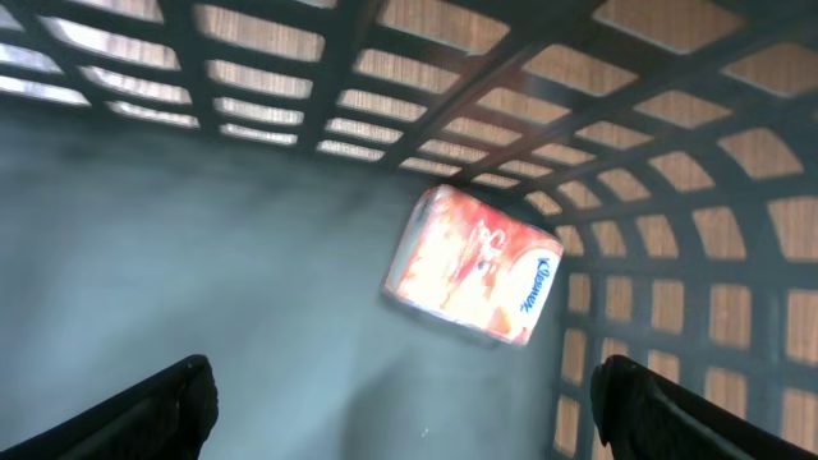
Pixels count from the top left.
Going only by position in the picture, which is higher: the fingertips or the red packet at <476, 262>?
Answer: The red packet at <476, 262>
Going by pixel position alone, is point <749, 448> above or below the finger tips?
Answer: Below
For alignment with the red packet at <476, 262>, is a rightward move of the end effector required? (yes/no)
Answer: Yes
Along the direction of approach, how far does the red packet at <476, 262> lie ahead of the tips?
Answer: Roughly 9.1 cm
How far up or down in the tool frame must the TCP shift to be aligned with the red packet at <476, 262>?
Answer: Down: 2.3 cm
